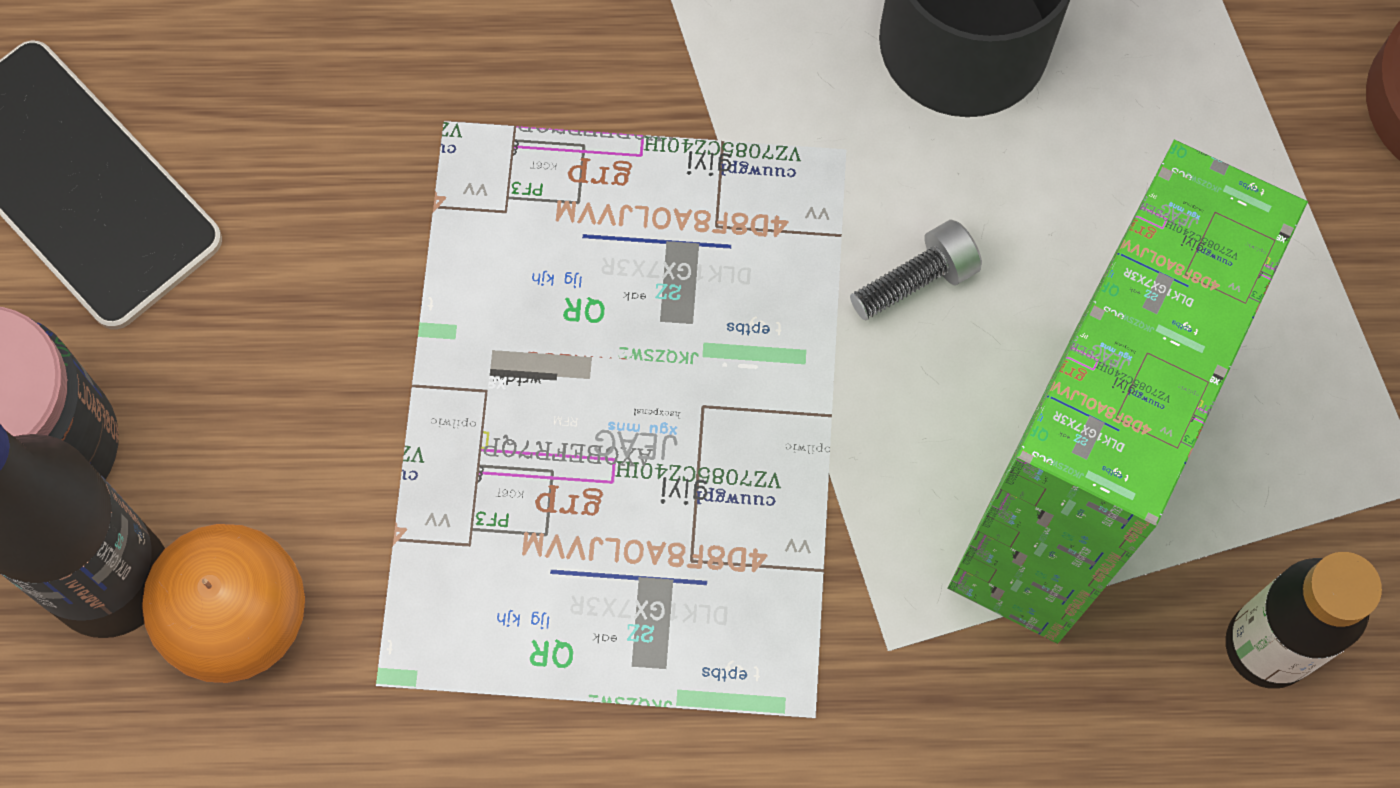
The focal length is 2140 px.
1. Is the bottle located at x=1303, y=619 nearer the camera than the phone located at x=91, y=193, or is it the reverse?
the bottle
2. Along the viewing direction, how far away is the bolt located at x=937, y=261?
1070 mm
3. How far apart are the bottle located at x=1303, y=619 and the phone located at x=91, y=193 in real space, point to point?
628 mm
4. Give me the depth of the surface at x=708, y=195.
1102 mm
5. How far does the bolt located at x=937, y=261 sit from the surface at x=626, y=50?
204 mm
